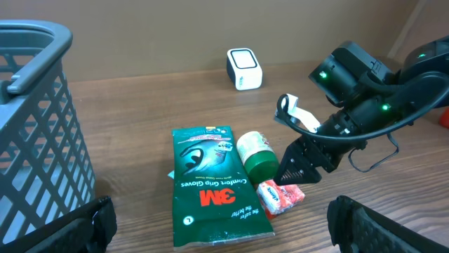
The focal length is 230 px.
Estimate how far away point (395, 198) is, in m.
0.443
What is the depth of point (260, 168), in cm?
42.4
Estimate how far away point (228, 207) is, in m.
0.350
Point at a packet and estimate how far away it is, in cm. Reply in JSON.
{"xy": [219, 214], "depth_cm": 33.8}
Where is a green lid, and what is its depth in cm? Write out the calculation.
Pixel: (262, 164)
Endpoints: (247, 173), (276, 160)
Size in the image = sqrt((276 - 247)**2 + (173 - 160)**2) = 32 px
Actual size ~ 6.0 cm
Distance from the camera = focal length * actual size / size in the image = 230 * 6.0 / 32 = 43.1 cm
